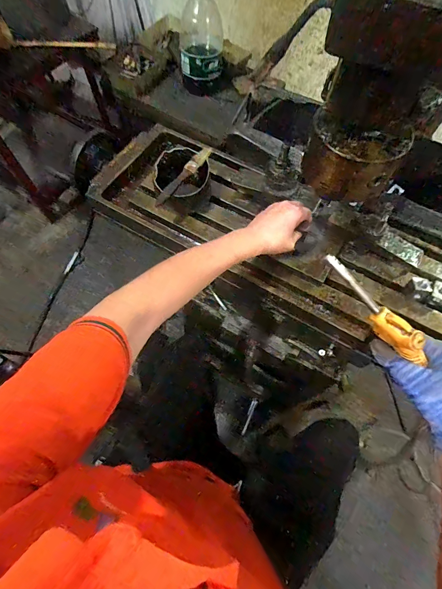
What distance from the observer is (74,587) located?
0.503 ft

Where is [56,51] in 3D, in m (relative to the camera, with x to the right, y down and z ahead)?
(-0.657, -0.974, 1.259)

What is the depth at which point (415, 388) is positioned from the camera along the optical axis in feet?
1.009

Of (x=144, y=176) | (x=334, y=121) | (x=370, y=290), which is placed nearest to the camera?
(x=334, y=121)

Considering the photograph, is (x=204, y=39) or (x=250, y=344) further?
(x=204, y=39)

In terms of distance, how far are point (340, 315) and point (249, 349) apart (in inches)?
9.01

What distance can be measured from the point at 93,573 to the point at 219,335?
549mm

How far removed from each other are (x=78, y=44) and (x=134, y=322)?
1489mm

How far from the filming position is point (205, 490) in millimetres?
496

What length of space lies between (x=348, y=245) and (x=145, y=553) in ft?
1.709

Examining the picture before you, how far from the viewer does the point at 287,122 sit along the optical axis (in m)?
0.731

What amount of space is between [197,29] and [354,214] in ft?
3.979

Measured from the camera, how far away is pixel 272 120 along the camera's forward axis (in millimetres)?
721

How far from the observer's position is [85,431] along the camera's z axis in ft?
0.876

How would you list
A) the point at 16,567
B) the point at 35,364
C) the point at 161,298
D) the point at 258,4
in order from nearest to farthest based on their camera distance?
the point at 16,567
the point at 35,364
the point at 161,298
the point at 258,4

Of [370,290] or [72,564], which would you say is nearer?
[72,564]

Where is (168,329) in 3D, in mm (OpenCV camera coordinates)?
(-115, 77, 688)

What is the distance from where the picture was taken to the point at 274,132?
73.5 centimetres

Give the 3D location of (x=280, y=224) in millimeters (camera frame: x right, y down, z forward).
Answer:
(84, -100, 448)

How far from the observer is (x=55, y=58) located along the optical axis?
50.53 inches

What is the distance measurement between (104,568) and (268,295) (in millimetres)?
532

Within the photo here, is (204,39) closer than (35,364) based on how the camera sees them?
No

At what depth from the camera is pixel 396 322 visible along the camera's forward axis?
0.966 feet
